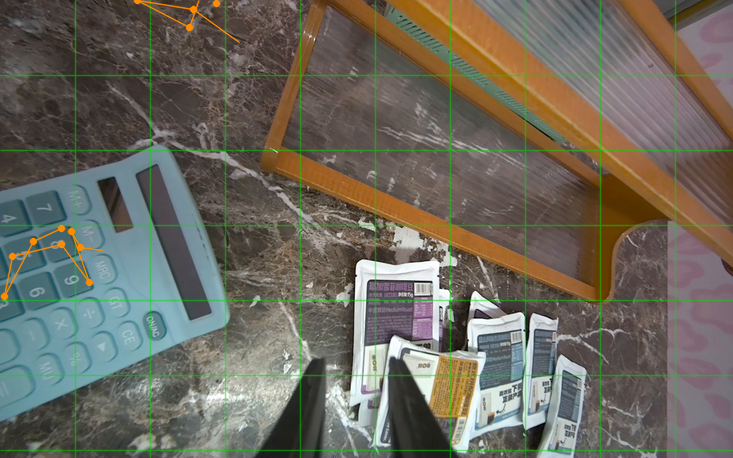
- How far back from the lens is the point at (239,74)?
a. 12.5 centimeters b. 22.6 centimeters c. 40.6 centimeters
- b
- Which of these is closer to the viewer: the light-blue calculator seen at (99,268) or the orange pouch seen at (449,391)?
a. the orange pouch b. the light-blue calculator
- b
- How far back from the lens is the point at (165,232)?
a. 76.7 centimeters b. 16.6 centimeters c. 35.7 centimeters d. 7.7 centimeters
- b
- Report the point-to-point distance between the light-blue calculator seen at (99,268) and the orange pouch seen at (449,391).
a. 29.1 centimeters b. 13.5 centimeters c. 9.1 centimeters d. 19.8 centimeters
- a
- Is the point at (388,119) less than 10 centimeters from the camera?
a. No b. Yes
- a
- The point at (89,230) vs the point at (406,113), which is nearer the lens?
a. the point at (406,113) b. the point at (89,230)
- b
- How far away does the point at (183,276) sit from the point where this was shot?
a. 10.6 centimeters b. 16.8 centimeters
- b
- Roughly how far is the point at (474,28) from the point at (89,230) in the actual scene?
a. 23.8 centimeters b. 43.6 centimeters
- a
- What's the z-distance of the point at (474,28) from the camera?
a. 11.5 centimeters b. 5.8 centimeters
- a
